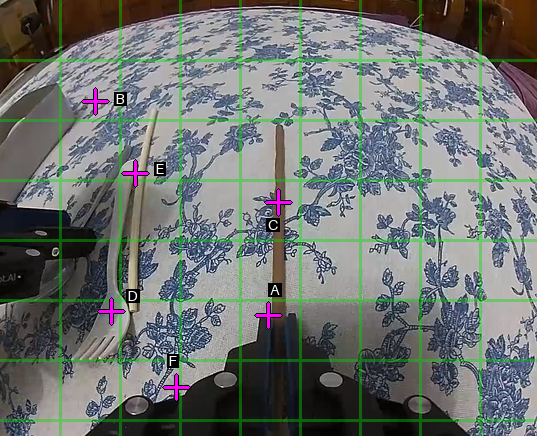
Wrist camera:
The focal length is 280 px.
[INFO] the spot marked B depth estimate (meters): 0.290
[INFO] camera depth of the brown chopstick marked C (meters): 0.166
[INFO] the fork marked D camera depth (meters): 0.130
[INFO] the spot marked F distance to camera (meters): 0.109
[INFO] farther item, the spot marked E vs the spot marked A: spot marked E
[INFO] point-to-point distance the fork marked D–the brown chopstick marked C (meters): 0.112
